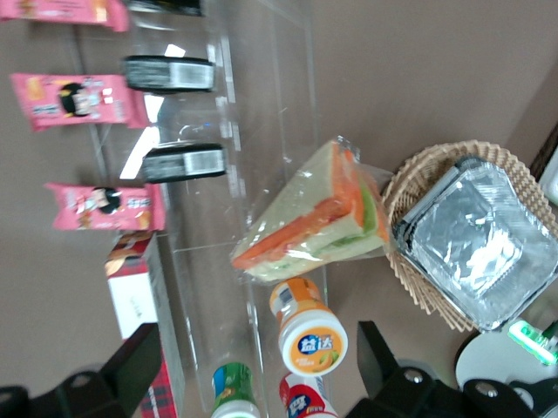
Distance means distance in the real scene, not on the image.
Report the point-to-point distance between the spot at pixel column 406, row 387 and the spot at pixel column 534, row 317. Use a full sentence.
The actual distance between the spot at pixel column 406, row 387 and the spot at pixel column 534, row 317 is close to 668 millimeters.
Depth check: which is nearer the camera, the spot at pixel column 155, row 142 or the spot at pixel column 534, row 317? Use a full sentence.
Of the spot at pixel column 155, row 142 and the spot at pixel column 534, row 317, nearest the camera position is the spot at pixel column 155, row 142.
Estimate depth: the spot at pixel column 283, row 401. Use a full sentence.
In camera coordinates, the spot at pixel column 283, row 401 has a depth of 352 millimeters.
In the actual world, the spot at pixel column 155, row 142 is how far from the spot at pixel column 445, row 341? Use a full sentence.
The distance from the spot at pixel column 155, row 142 to the spot at pixel column 445, row 341 is 574 millimeters.
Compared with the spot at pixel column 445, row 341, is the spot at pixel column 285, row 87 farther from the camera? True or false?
False
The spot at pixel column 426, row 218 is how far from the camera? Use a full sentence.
The picture puts the spot at pixel column 426, row 218 at a depth of 426 millimeters.
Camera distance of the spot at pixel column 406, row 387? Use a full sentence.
Looking through the camera, the spot at pixel column 406, row 387 is about 90 millimeters away.
